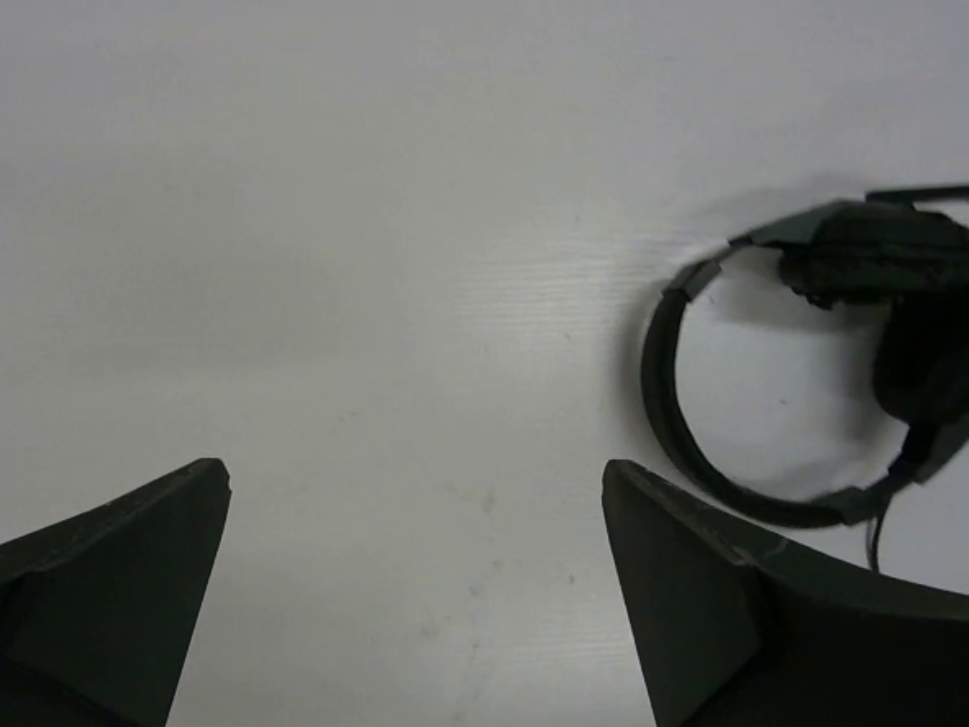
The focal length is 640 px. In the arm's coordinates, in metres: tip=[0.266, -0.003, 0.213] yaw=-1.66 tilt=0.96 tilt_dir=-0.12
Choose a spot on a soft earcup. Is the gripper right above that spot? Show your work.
Soft earcup: at (876, 253)
Spot straight below the gripper: (418, 457)
Gap right in the image ~ 0.228 m
Gap up in the image ~ 0.101 m
Image right, in the arm's axes = (cos(yaw), sin(yaw)) = (cos(-1.66), sin(-1.66)) = (-0.089, -0.996)
Image up, in the arm's axes = (-sin(yaw), cos(yaw)) = (0.996, -0.089)
Move = gap right * image right + gap up * image up = 0.228 * (-0.089, -0.996) + 0.101 * (0.996, -0.089) = (0.080, -0.236) m
Goal = tip + move = (0.266, -0.003) + (0.080, -0.236) = (0.346, -0.239) m
Distance to move = sqrt(0.080**2 + (-0.236)**2) = 0.249 m
Lined up (within 0.02 m)? 0.249 >= 0.02, so no
